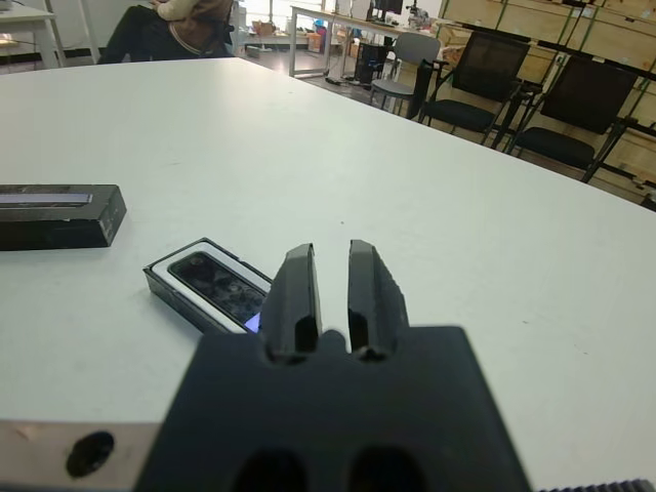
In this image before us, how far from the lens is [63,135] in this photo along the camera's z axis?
1.187 feet

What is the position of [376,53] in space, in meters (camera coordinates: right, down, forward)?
(0.424, -2.347, 3.403)

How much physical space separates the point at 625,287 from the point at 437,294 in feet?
0.695

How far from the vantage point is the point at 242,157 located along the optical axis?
1.276 ft

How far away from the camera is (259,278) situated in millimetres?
205

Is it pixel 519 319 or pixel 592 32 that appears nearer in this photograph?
pixel 519 319

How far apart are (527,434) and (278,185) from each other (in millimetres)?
313

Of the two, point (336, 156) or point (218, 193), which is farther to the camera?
point (336, 156)

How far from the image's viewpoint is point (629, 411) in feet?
0.639

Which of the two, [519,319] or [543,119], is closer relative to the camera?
[519,319]

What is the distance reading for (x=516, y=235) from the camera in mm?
343

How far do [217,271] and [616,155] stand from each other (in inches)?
111.96

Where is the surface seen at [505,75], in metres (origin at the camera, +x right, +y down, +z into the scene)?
(1.190, -1.338, 2.151)

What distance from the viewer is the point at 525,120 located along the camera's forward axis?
7.079 ft

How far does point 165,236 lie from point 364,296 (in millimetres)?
234

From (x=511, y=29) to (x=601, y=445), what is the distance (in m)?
3.206

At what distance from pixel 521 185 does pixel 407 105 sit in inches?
94.61

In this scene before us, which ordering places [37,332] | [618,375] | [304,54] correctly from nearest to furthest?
1. [37,332]
2. [618,375]
3. [304,54]

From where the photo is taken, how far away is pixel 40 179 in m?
0.288

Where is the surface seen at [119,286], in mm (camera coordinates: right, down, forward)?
(-152, 16, 210)

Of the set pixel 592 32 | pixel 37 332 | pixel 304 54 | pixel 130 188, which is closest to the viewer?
pixel 37 332

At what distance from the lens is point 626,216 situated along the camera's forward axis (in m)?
0.429

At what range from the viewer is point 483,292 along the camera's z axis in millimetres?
262
